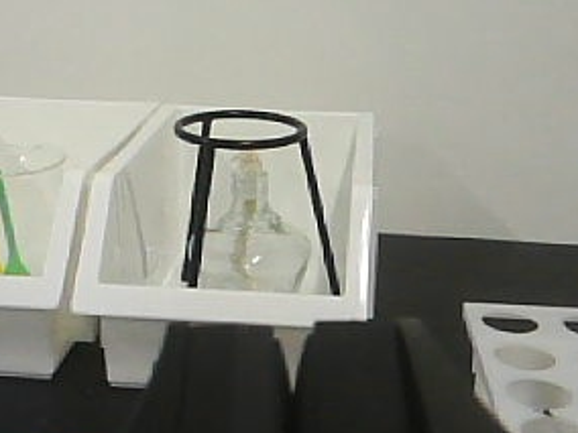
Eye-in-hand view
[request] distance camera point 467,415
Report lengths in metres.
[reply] 0.096 metres
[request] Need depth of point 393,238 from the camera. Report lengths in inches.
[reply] 31.4 inches
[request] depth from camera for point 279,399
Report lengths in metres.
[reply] 0.098 metres
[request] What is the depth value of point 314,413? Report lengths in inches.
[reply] 3.8 inches
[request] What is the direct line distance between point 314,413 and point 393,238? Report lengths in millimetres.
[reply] 705 millimetres
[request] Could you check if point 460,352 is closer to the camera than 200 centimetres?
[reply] Yes
